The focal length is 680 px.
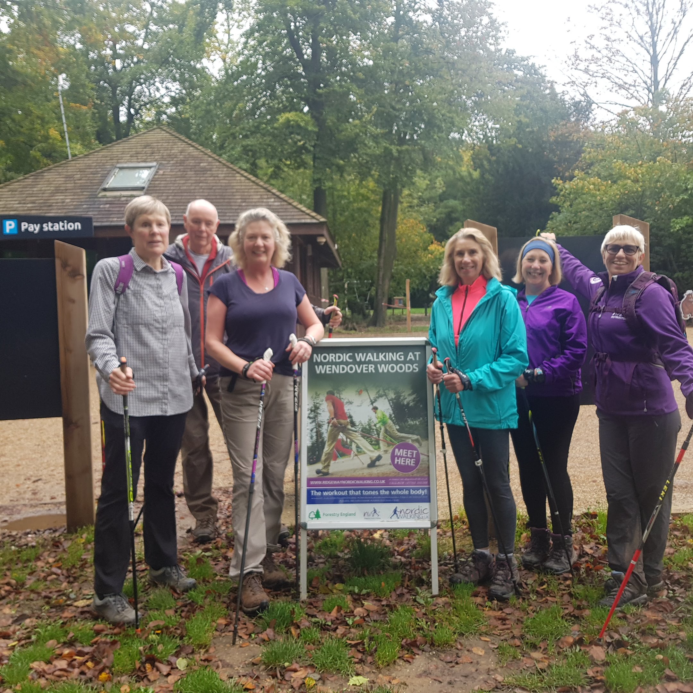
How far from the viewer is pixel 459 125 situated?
25.9m

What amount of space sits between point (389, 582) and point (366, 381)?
1209 millimetres

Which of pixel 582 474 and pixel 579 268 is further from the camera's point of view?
pixel 582 474

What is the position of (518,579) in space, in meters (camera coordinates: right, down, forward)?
(1.01, 1.37, 3.96)

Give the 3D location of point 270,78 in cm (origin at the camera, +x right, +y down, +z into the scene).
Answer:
(-272, -960, 2423)

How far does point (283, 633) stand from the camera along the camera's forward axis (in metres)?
3.49

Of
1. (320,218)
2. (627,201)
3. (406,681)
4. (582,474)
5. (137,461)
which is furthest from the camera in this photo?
(627,201)

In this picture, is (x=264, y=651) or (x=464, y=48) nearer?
(x=264, y=651)

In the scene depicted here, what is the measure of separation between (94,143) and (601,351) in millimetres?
31335

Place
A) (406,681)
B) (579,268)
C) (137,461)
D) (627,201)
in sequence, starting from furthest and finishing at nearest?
1. (627,201)
2. (579,268)
3. (137,461)
4. (406,681)

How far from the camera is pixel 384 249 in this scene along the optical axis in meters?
29.3

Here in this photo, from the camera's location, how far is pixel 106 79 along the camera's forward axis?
110 ft

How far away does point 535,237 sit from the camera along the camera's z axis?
4410 millimetres

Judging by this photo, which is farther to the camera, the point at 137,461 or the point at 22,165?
the point at 22,165

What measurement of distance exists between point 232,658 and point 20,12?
85.4 ft

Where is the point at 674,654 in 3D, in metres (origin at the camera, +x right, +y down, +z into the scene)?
(1.56, 1.46, 3.21)

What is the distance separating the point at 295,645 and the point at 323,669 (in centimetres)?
20

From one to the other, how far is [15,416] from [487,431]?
3504mm

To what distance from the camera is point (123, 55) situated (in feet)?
110

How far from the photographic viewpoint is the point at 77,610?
3.82m

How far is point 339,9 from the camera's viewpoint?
23.8 meters

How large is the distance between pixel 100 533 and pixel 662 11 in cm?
3341

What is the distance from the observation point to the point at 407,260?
120 feet
